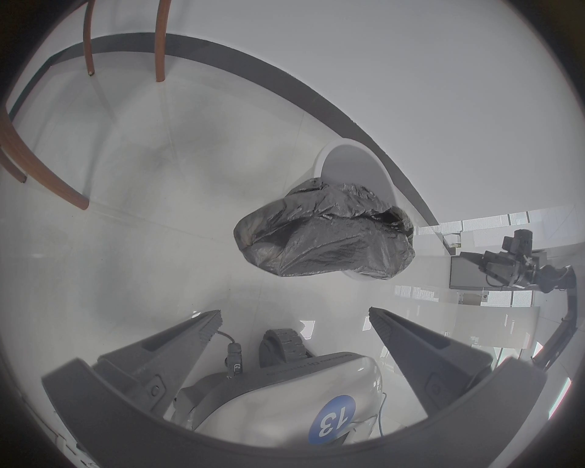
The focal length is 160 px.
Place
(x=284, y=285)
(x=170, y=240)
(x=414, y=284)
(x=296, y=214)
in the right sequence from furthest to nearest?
(x=414, y=284) → (x=284, y=285) → (x=170, y=240) → (x=296, y=214)

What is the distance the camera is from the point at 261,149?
0.404 meters

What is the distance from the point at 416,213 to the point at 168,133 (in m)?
1.394

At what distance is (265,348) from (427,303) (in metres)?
1.480

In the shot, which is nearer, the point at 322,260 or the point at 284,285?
the point at 322,260

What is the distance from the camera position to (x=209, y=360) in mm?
285

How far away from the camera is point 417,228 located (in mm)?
966

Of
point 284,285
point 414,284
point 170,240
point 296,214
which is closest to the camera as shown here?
point 296,214

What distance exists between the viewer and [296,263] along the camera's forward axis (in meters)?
0.143

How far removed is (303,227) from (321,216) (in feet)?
0.081

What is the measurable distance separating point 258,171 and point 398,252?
36.7cm

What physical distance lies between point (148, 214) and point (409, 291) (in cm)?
123.8

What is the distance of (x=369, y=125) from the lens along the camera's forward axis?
1.627 feet

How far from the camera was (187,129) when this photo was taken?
0.303m

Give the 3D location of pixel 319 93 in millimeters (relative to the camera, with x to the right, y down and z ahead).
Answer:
(88, -482, 419)

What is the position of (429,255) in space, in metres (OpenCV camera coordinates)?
(1.193, 0.179, 1.113)

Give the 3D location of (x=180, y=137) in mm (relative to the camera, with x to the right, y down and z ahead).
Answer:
(-274, -237, 295)

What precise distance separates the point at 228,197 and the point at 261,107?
328 mm

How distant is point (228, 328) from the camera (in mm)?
323

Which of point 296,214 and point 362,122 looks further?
point 362,122

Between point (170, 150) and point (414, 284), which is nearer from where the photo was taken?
point (170, 150)

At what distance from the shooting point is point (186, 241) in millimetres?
298

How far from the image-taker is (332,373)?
193 mm
